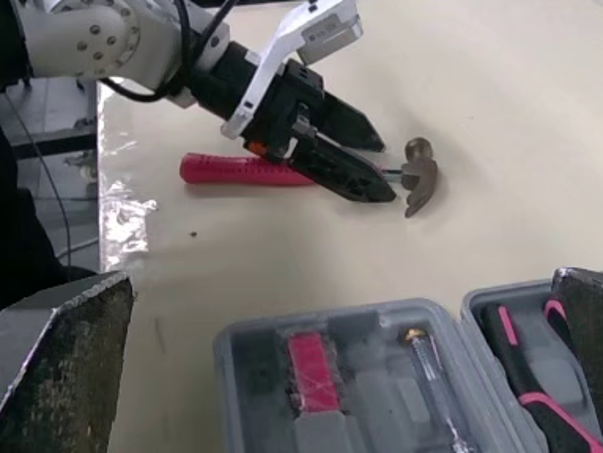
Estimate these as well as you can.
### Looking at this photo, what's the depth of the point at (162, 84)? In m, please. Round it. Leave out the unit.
0.39

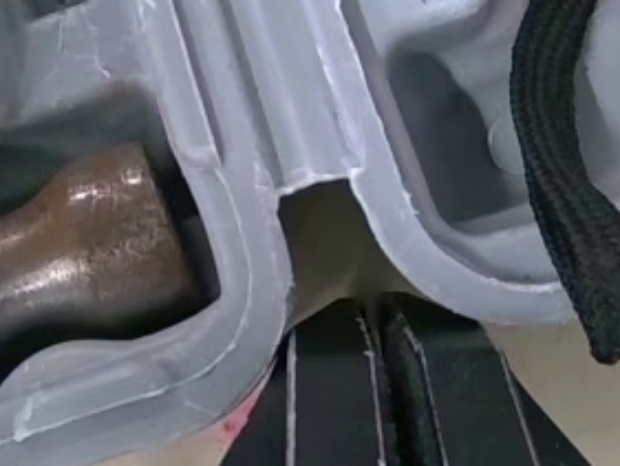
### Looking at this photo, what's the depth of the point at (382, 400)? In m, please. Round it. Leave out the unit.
0.08

